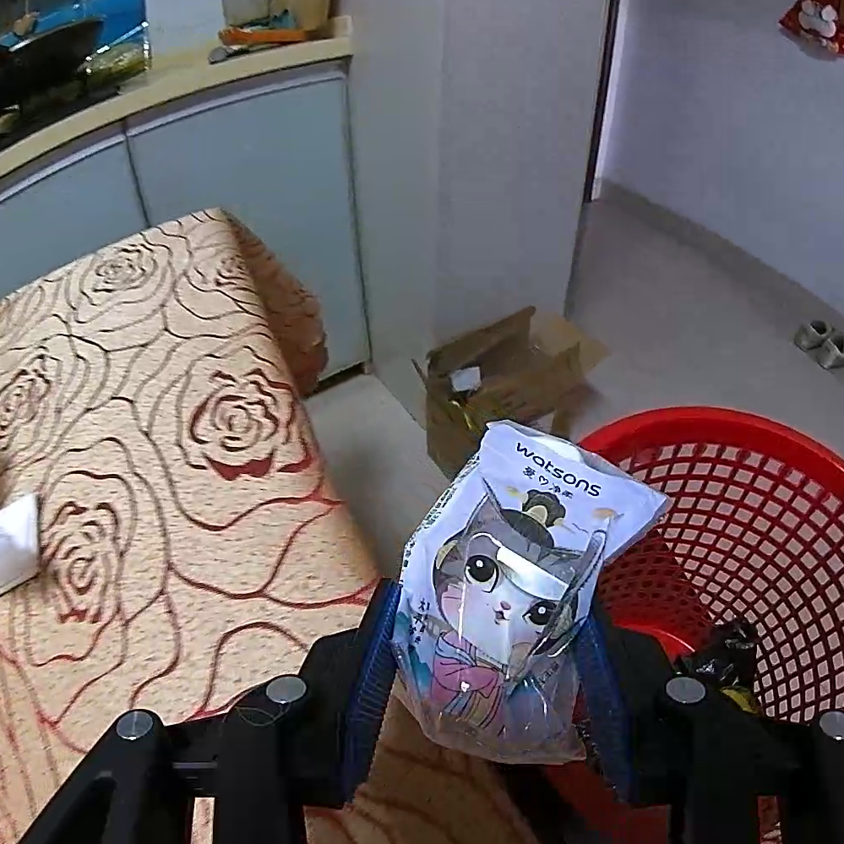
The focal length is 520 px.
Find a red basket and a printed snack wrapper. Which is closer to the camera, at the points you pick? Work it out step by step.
Red basket: at (775, 535), depth ≈ 25.7 cm
Printed snack wrapper: at (502, 565), depth ≈ 10.8 cm
Depths: 10.8 < 25.7
Answer: printed snack wrapper
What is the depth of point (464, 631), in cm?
10.2
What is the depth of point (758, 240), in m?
1.59
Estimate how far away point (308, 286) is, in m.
0.94
